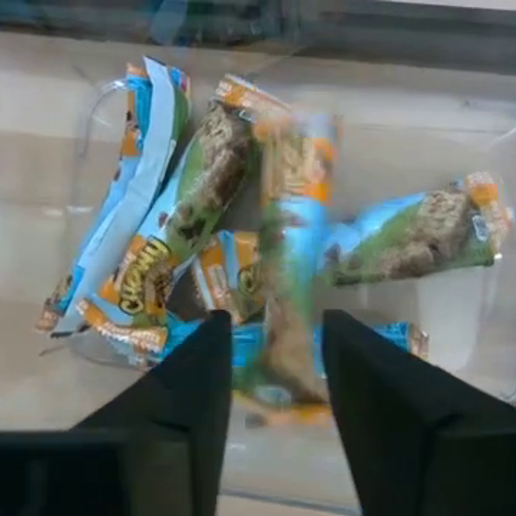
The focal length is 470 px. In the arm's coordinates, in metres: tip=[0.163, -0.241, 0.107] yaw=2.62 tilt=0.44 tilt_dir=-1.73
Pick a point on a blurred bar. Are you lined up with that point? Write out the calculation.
Blurred bar: pixel (285, 273)
Spot straight below the gripper: (301, 311)
Gap right in the image: about -0.006 m
Gap up in the image: about 0.015 m
Image right, in the arm's axes = (cos(yaw), sin(yaw)) = (cos(2.62), sin(2.62)) = (-0.867, 0.498)
Image up, in the arm's axes = (-sin(yaw), cos(yaw)) = (-0.498, -0.867)
Move = gap right * image right + gap up * image up = -0.006 * (-0.867, 0.498) + 0.015 * (-0.498, -0.867) = (-0.002, -0.016) m
Target = tip + move = (0.163, -0.241) + (-0.002, -0.016) = (0.161, -0.257) m
Length of the move = sqrt((-0.002)^2 + (-0.016)^2) = 0.016 m
Lined up (within 0.02 m)? 0.016 < 0.02, so yes
